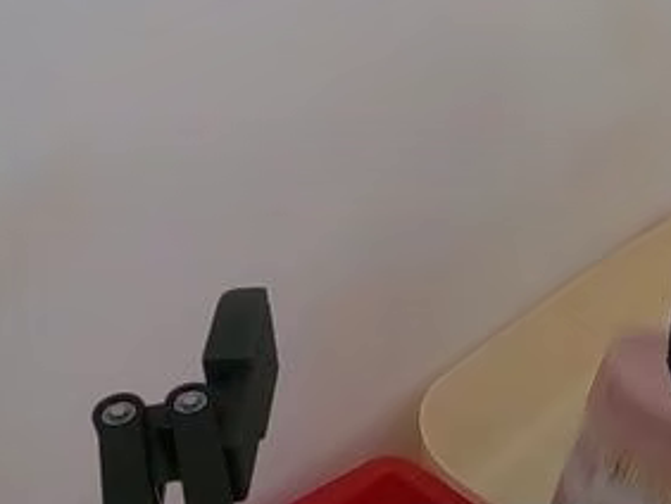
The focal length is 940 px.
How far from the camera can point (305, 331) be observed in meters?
0.393

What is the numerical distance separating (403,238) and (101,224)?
0.150 meters

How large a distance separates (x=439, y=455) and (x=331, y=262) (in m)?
0.111

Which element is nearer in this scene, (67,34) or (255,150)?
(67,34)

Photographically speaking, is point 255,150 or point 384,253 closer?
point 255,150

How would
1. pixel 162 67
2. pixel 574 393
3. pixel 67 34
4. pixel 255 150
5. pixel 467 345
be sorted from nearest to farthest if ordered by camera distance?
1. pixel 67 34
2. pixel 162 67
3. pixel 255 150
4. pixel 467 345
5. pixel 574 393

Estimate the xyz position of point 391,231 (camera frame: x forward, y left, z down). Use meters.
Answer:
(0.408, -0.025, -0.009)

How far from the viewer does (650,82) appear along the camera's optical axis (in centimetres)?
52.5

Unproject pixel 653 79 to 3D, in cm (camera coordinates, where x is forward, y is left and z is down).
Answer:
(52.6, -18.4, -10.0)

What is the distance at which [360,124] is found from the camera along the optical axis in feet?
1.224

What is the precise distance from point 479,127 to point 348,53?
9.6 cm

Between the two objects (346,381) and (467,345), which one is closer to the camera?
(346,381)

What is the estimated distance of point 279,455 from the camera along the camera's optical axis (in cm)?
40.7

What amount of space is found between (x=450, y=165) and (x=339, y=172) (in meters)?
0.069

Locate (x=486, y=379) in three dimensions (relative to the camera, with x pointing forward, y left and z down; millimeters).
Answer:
(481, -78, 66)

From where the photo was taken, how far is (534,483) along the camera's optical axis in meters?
0.496

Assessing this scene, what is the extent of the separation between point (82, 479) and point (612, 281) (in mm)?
338

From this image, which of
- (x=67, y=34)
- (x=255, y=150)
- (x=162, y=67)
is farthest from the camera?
(x=255, y=150)

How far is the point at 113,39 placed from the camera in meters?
0.288

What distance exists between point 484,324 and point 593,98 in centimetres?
13.4

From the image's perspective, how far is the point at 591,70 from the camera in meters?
0.476

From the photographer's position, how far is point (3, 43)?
10.49 inches

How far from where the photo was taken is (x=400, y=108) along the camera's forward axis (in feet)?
1.264
